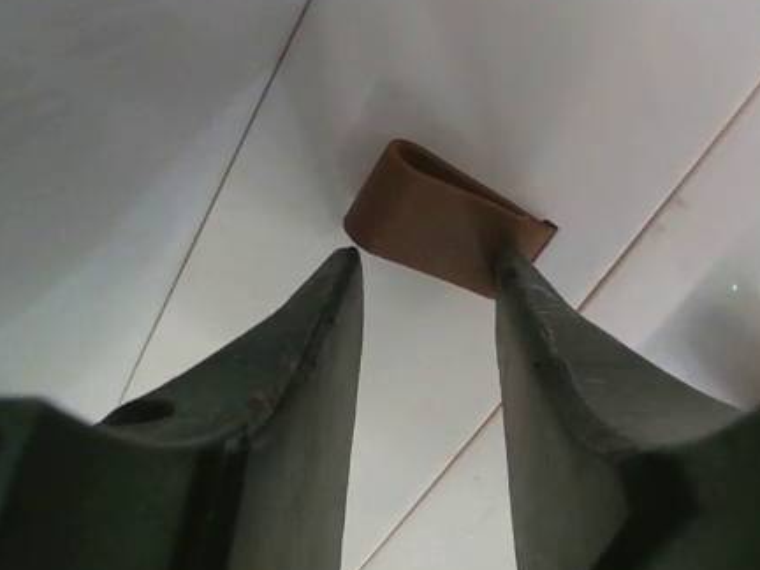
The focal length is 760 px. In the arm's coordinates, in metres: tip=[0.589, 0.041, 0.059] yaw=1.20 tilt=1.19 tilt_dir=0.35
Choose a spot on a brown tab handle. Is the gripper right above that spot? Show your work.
Brown tab handle: pixel (440, 210)
Where the gripper would land: (426, 265)
Gap right in the image: about 0.011 m
Gap up in the image: about 0.005 m
Image right, in the arm's axes = (cos(yaw), sin(yaw)) = (cos(1.20), sin(1.20)) = (0.362, 0.932)
Image up, in the arm's axes = (-sin(yaw), cos(yaw)) = (-0.932, 0.362)
Move = gap right * image right + gap up * image up = 0.011 * (0.362, 0.932) + 0.005 * (-0.932, 0.362) = (-0.001, 0.012) m
Goal = tip + move = (0.589, 0.041) + (-0.001, 0.012) = (0.588, 0.053) m
Length of the move = sqrt((-0.001)^2 + 0.012^2) = 0.012 m
Lined up (within 0.02 m)? 0.012 < 0.02, so yes
